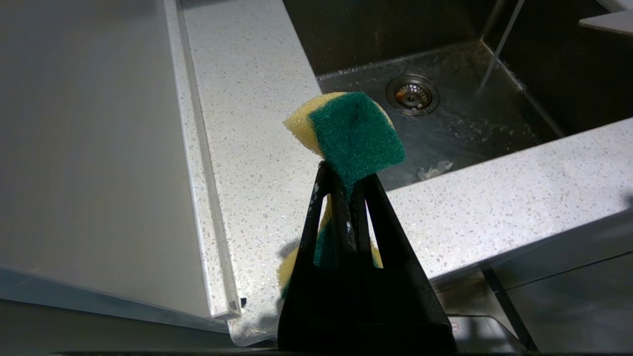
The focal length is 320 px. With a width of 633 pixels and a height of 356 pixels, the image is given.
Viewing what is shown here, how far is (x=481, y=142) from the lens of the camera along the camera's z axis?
0.653 meters

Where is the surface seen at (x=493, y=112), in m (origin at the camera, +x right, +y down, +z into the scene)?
(0.380, -0.150, 0.687)

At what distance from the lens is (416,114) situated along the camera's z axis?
2.249 feet

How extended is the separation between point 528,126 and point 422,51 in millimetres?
291

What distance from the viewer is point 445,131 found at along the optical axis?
66.7cm

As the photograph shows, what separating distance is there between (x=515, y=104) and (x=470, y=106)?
0.332 feet

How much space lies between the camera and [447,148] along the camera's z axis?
25.42 inches

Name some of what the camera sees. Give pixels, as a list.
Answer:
- sponge (353, 131)

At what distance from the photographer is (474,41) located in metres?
0.780

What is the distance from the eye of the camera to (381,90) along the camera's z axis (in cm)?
71.6

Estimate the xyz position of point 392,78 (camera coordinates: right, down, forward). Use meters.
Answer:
(0.171, -0.238, 0.732)

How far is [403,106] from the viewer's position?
0.698 m

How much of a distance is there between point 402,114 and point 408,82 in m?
0.095

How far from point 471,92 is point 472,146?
14.6 cm

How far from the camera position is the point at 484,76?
735 millimetres
